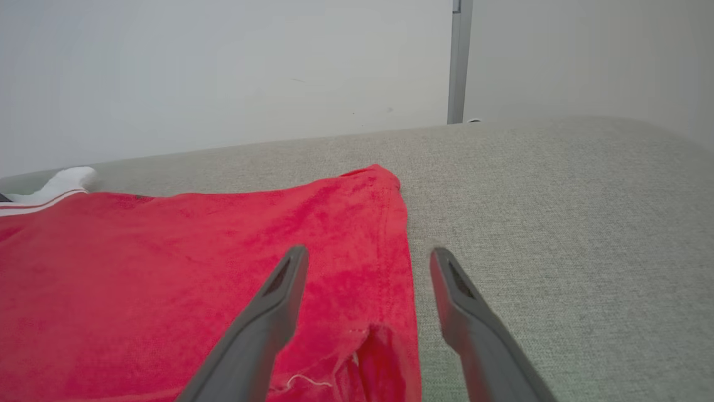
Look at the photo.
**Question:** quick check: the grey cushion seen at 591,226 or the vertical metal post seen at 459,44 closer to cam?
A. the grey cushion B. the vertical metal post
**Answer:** A

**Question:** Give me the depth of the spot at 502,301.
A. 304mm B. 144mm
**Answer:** B

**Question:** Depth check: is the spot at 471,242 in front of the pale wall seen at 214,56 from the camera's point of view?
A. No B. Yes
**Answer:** B

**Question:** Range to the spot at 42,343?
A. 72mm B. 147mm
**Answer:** B

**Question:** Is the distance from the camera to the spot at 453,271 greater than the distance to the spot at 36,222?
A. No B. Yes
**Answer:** A

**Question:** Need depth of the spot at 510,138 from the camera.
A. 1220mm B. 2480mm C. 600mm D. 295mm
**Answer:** D

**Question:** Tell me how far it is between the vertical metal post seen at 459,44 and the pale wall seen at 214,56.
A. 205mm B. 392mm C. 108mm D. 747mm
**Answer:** B

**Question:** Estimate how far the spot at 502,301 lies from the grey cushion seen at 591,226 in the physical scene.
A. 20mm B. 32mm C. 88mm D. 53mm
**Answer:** C

